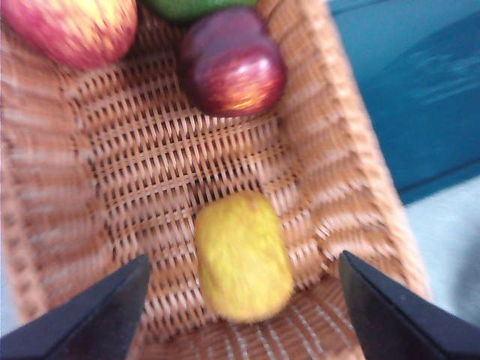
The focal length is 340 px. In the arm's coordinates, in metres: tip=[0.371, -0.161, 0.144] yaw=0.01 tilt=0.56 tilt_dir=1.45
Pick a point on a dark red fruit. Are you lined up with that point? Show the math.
Dark red fruit: pixel (232, 71)
Where the gripper would land: (239, 257)
Offset right in the picture: about -0.003 m
Offset up in the picture: about 0.099 m
Picture right, in the arm's axes = (cos(yaw), sin(yaw)) = (cos(0.01), sin(0.01)) = (1.000, 0.010)
Picture up, in the arm's axes = (-sin(yaw), cos(yaw)) = (-0.010, 1.000)
Move = offset right * picture right + offset up * picture up = -0.003 * (1.000, 0.010) + 0.099 * (-0.010, 1.000) = (-0.004, 0.099) m
New position = tip + move = (0.371, -0.161) + (-0.004, 0.099) = (0.367, -0.062) m
Length of the move = sqrt((-0.004)^2 + 0.099^2) = 0.099 m
Lined up (within 0.02 m)? 0.099 >= 0.02, so no
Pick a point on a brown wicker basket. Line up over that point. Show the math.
Brown wicker basket: pixel (112, 164)
Where the gripper would land: (239, 257)
Offset right in the picture: about -0.079 m
Offset up in the picture: about 0.059 m
Picture right, in the arm's axes = (cos(yaw), sin(yaw)) = (cos(0.01), sin(0.01)) = (1.000, 0.010)
Picture up, in the arm's axes = (-sin(yaw), cos(yaw)) = (-0.010, 1.000)
Move = offset right * picture right + offset up * picture up = -0.079 * (1.000, 0.010) + 0.059 * (-0.010, 1.000) = (-0.080, 0.058) m
New position = tip + move = (0.371, -0.161) + (-0.080, 0.058) = (0.291, -0.103) m
Length of the move = sqrt((-0.080)^2 + 0.058^2) = 0.099 m
Lined up before the move (within 0.02 m)? 0.099 >= 0.02, so no
